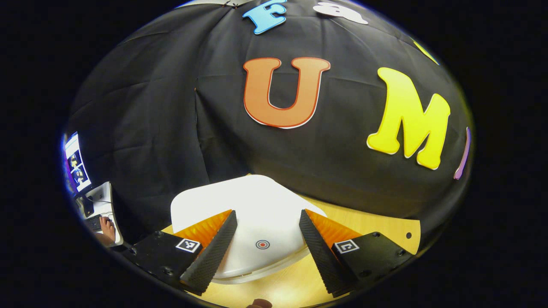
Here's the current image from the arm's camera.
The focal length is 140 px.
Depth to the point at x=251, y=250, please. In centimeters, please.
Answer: I'd estimate 10.9 cm.
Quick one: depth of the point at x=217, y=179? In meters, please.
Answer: The depth is 0.681 m.
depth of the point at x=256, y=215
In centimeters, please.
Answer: I'd say 15.9 cm.
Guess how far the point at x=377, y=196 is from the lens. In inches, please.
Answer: I'd estimate 13.9 in.
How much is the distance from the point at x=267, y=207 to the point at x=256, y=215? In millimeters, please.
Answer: About 21 mm, straight-line.
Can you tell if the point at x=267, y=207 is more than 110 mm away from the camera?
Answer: Yes
